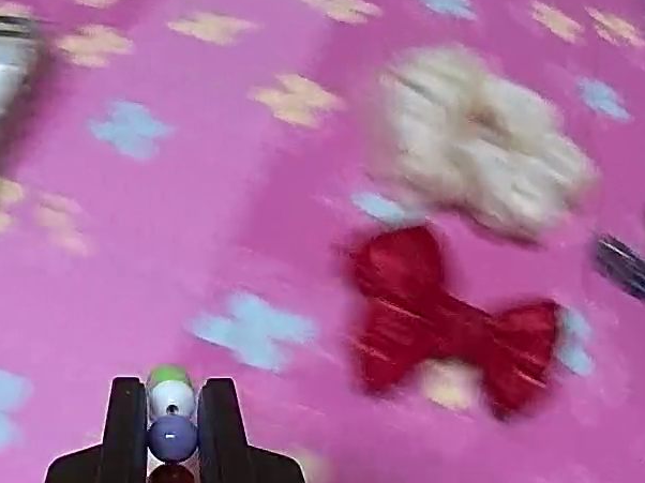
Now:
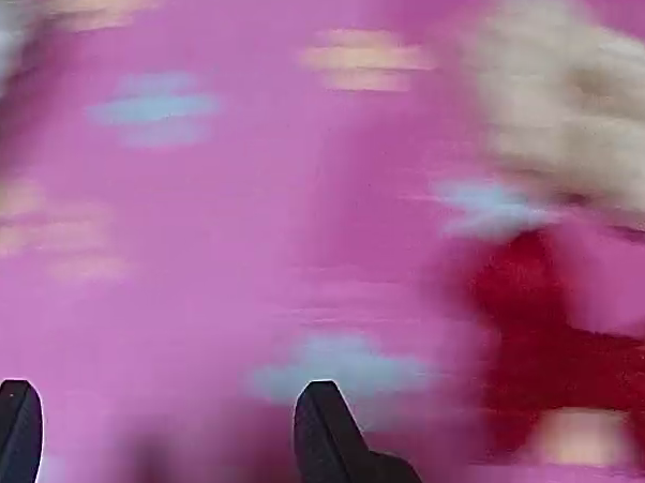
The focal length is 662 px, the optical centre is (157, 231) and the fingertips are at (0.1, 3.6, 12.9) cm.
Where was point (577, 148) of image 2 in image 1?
[461, 169]
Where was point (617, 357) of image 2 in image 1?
[479, 328]
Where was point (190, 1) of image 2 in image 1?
[163, 48]
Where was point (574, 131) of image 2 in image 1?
[459, 156]
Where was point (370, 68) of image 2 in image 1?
[303, 105]
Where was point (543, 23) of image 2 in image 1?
[448, 74]
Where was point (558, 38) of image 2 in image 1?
[459, 86]
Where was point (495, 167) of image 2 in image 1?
[396, 182]
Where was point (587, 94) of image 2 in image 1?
[483, 130]
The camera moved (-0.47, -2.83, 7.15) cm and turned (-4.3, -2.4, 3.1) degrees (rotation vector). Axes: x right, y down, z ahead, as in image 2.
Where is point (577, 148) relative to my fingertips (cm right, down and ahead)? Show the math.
Same point in image 1: (461, 169)
Lens distortion: too large to triangulate
Depth by eye ≈ 20.8 cm
Right of the camera ≈ 15.6 cm
Down from the camera ≈ -3.1 cm
From the fingertips = (right, down, depth) - fingertips = (15.6, -3.1, 20.8) - (0.1, 3.6, 12.9) = (15.5, -6.7, 7.9) cm
If I closed now, would that point be between the fingertips? no
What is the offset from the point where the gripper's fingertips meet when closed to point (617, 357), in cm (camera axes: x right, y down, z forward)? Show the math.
Same point in image 1: (479, 328)
Lens distortion: too large to triangulate
Depth by eye ≈ 16.9 cm
Right of the camera ≈ 14.5 cm
Down from the camera ≈ 3.9 cm
From the fingertips = (right, down, depth) - fingertips = (14.5, 3.9, 16.9) - (0.1, 3.6, 12.9) = (14.4, 0.3, 4.0) cm
If I closed now, would that point be between the fingertips? no
